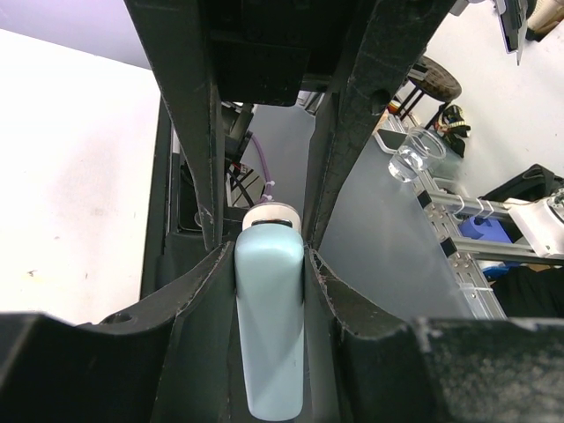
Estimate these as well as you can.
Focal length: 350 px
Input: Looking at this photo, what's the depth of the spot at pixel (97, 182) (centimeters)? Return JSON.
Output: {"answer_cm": 44.7}
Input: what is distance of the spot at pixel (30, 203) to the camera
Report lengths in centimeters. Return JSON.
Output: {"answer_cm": 39.5}
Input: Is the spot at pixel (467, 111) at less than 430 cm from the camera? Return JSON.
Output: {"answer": true}
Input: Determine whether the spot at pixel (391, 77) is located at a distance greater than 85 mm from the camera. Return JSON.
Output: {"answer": true}
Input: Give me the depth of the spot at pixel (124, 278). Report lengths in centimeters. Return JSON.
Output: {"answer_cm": 38.9}
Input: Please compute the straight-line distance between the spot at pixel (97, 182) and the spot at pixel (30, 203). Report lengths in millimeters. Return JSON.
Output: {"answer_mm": 78}
